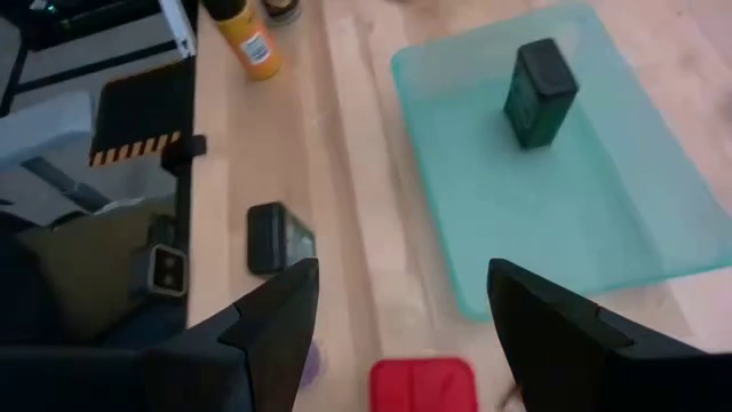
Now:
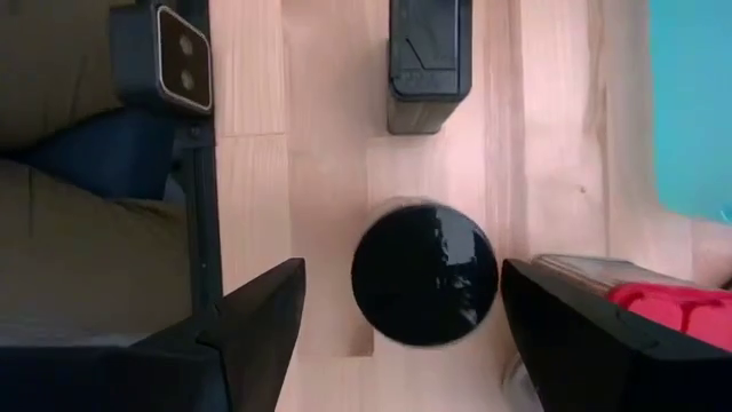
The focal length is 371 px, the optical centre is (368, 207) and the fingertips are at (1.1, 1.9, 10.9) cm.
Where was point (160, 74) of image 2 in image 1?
[152, 279]
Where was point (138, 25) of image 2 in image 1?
[144, 256]
